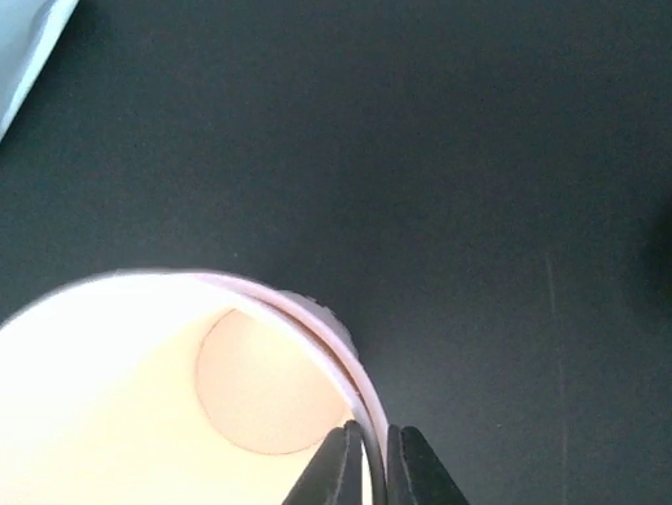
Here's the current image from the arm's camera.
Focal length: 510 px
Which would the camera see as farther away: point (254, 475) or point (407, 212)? point (407, 212)
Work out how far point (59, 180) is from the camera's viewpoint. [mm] 228 millimeters
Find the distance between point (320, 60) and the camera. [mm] 219 millimeters
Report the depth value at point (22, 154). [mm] 229 millimeters
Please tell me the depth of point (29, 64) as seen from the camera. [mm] 213 millimeters
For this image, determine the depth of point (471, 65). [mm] 214 millimeters
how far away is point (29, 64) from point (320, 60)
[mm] 118 millimeters
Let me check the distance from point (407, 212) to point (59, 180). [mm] 152 millimeters
